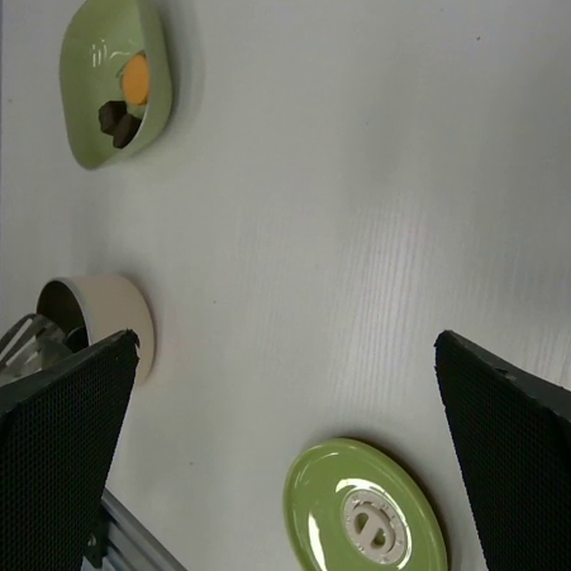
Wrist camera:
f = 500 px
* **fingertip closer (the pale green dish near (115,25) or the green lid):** green lid
